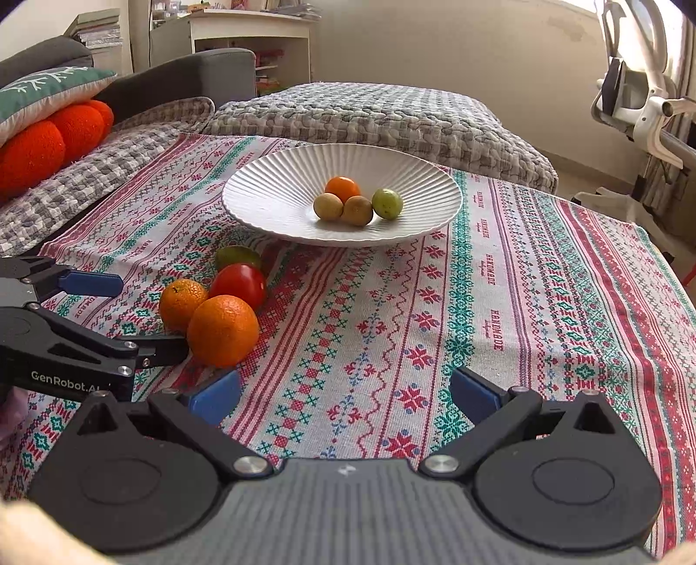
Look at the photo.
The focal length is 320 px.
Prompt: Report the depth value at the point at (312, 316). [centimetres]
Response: approx. 20.2 centimetres

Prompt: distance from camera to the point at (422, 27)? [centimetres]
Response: approx. 130.3 centimetres

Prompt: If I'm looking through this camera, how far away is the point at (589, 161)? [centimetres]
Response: approx. 142.6 centimetres

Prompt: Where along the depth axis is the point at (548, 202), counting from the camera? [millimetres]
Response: approx. 359 millimetres

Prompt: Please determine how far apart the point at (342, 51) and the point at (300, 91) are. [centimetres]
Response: approx. 136.3 centimetres

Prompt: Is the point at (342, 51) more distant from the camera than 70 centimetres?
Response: yes

